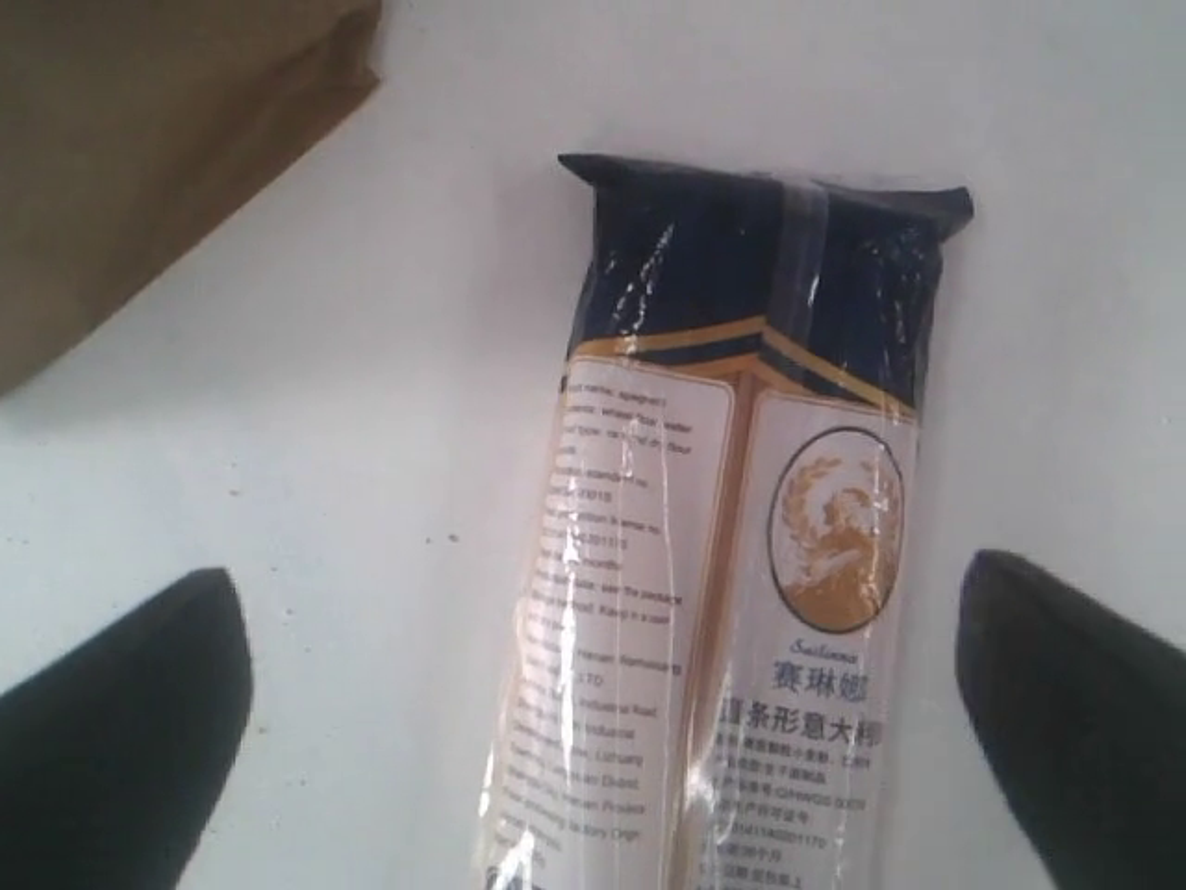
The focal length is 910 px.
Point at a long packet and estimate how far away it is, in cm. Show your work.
Position in the image: (690, 740)
Endpoints: (543, 516), (902, 561)
Span in pixels = √((902 − 543)² + (561 − 516)²) = 362 px
Physical span ≈ 7.9 cm
Depth = focal length × physical span ÷ span in pixels = 910 × 7.9 ÷ 362 = 19.9 cm
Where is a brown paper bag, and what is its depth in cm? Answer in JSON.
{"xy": [151, 115], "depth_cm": 19.2}
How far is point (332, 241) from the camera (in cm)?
23.8
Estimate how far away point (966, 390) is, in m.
0.231
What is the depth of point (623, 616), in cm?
18.9
